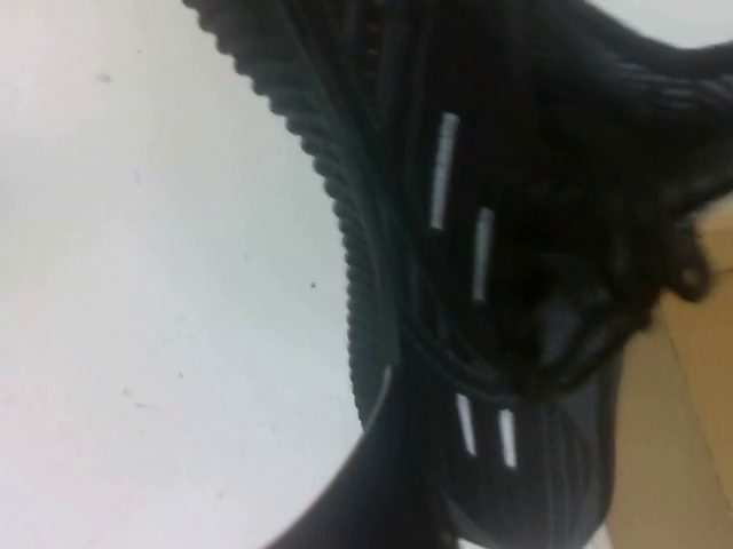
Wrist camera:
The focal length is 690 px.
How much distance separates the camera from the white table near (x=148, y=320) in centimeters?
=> 41.9
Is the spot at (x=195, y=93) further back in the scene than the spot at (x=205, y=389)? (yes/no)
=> Yes
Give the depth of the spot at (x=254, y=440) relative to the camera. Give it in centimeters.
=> 40.0
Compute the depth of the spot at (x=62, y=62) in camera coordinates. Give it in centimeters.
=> 47.7
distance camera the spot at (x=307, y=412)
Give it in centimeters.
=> 40.9
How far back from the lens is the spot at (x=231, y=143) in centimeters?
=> 47.1
